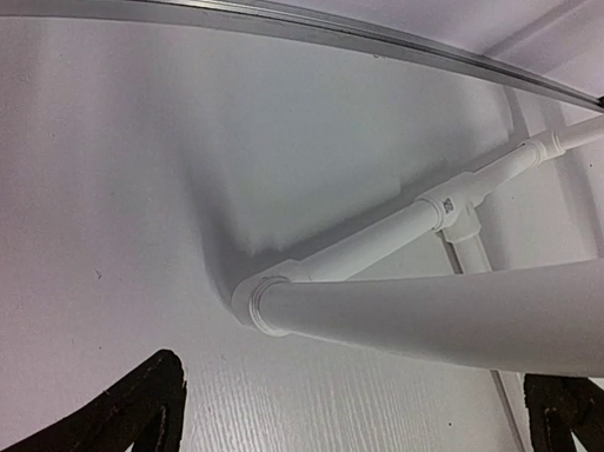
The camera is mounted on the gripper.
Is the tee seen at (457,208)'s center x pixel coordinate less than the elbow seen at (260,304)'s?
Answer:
no
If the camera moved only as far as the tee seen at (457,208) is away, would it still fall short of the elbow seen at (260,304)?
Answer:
no
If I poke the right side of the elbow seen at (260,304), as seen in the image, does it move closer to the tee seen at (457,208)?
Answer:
no
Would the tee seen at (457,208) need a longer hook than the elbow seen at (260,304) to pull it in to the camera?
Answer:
yes
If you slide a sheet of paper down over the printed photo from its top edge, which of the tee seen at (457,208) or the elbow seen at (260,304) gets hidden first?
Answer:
the tee
